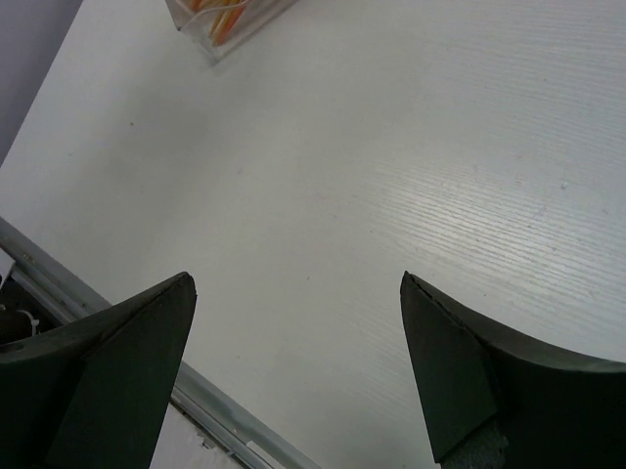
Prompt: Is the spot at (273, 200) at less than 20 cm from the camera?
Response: no

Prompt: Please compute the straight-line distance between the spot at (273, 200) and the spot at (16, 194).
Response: They're about 461 mm apart.

